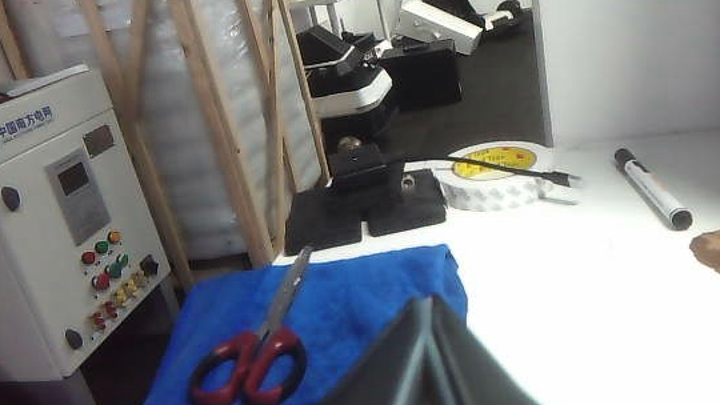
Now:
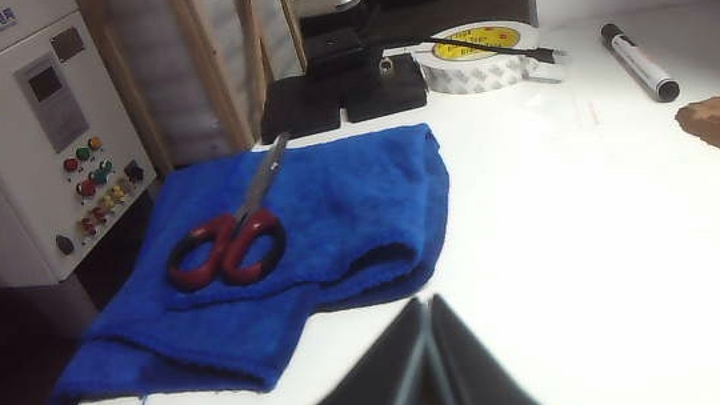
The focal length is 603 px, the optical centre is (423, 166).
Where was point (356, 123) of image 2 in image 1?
[377, 237]
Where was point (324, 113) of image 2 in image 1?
[346, 227]
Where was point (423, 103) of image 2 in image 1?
[442, 219]
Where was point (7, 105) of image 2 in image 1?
[34, 198]
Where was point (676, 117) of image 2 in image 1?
[690, 247]
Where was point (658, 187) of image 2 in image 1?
[674, 319]
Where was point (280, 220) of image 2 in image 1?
[301, 340]
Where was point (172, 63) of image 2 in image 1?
[196, 159]
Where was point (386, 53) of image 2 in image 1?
[407, 168]
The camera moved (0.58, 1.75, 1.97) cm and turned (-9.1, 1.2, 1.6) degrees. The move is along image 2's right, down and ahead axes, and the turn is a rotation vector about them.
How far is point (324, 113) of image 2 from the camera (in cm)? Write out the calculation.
Same point in image 1: (346, 227)
Lens distortion: small
Corrected for the turn = (346, 227) rotated by (9.1, -1.2, -1.6) degrees = (334, 133)
Disparity in y = 133 - 113 = 20 px
Pixels from centre = 133 - 166 = -33 px
Depth = (focal length × move down - pixels from centre × move ahead) / disparity = (603 × 1.75 - (-33) × 1.97) / 20 = (1055.25 - (-65.01)) / 20 = 1120.26 / 20 = 56.0 cm
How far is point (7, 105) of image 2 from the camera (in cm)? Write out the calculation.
Same point in image 1: (34, 198)
Lens distortion: small
Corrected for the turn = (34, 198) rotated by (9.1, -1.2, -1.6) degrees = (14, 113)
Disparity in y = 113 - 105 = 8 px, too small to triangulate
Estimated depth ≈ 150.7 cm
